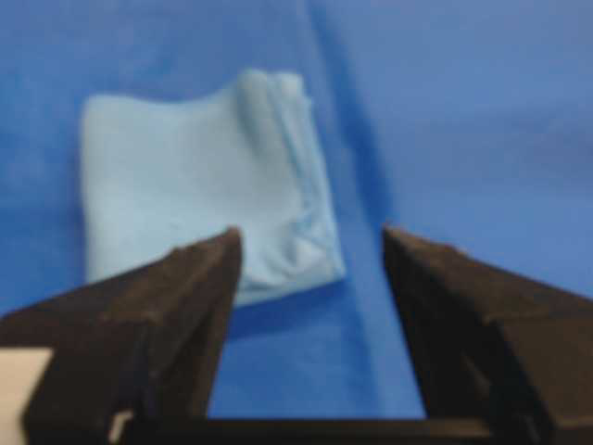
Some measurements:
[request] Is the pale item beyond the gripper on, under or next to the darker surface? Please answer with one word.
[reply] On
[request] Let me know whether pixel [258, 336] is farther from the camera than 80 cm.
[reply] No.
[request] In terms of distance from the camera, by what margin does pixel [264, 38] exceed pixel [581, 168] in cm?
[reply] It's 7 cm deeper.
[request] What's the z-distance of the towel at [204, 184] from the camera in cm?
[reply] Close to 35 cm.
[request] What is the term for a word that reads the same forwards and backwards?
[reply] Such a word is called a palindrome.
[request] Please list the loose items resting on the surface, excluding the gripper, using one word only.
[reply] Cloth
[request] How far does pixel [566, 141] sit from the towel at [204, 184] in cm?
[reply] Straight line: 22 cm.
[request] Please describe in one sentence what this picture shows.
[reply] A light blue cloth lies on a darker blue surface, with the dark fingers of a gripper visible in the foreground.
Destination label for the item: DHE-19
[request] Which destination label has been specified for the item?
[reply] The specified destination label is DHE-19.
